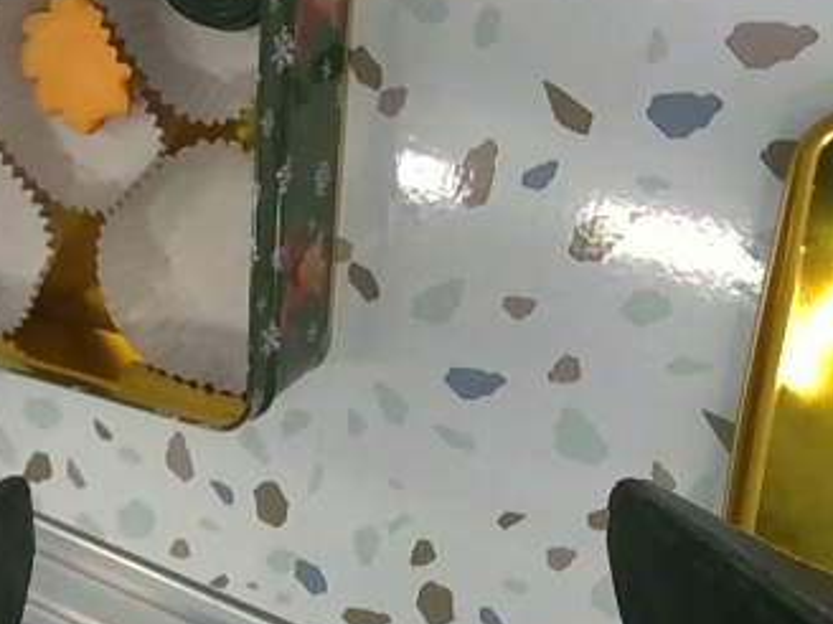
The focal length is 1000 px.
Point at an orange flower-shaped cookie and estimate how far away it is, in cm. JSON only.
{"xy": [72, 64], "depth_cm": 31.6}
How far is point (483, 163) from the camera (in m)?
0.294
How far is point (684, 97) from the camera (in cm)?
26.5
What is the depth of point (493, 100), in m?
0.286
